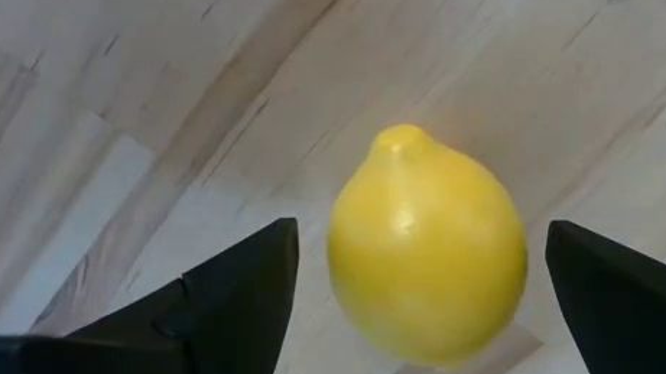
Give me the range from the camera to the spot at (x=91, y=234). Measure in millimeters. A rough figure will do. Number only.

127

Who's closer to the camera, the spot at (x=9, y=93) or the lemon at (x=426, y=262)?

lemon at (x=426, y=262)

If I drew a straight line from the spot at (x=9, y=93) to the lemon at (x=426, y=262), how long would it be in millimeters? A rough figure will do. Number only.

100

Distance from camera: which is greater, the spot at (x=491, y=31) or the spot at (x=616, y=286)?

spot at (x=491, y=31)

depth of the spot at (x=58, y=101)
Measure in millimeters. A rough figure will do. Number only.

113

